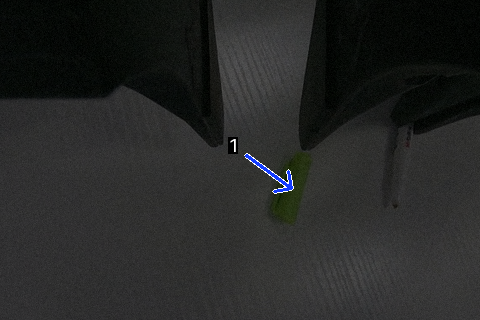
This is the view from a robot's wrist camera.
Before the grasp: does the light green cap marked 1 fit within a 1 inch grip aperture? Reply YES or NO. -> YES
